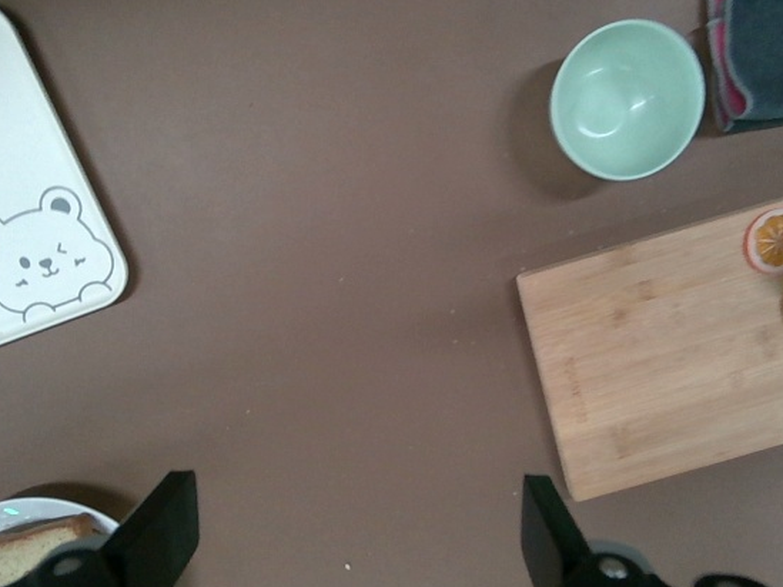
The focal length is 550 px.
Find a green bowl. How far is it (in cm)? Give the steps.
Position in the image: (628, 99)
Opposite edges: (575, 47), (680, 152)
Apparent size = sqrt((680 - 575)^2 + (152 - 47)^2) = 148 px
True size ≈ 11.8 cm
Distance = focal length * true size / apparent size = 550 * 11.8 / 148 = 43.9 cm
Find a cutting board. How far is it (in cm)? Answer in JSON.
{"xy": [665, 342], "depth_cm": 51.4}
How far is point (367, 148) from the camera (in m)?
0.486
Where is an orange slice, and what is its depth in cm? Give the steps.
Position in the image: (773, 242)
Opposite edges: (775, 208), (775, 274)
Apparent size = 274 - 208 = 66 px
True size ≈ 5.9 cm
Distance = focal length * true size / apparent size = 550 * 5.9 / 66 = 49.2 cm
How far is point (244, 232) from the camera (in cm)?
49.8
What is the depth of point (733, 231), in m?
0.494
